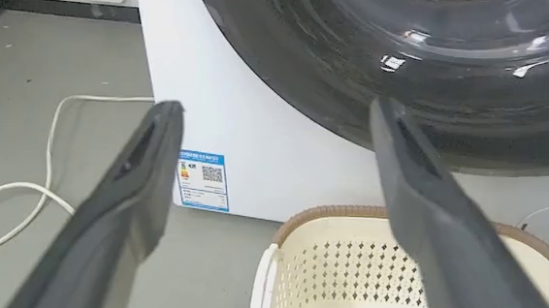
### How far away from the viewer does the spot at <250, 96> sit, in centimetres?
approx. 52.4 cm

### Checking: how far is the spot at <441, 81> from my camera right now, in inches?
approx. 16.6 in

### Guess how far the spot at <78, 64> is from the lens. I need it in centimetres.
approx. 102.6 cm

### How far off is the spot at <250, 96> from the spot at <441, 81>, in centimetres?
approx. 20.6 cm

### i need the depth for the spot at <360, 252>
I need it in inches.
approx. 22.0 in

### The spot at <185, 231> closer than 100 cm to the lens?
yes

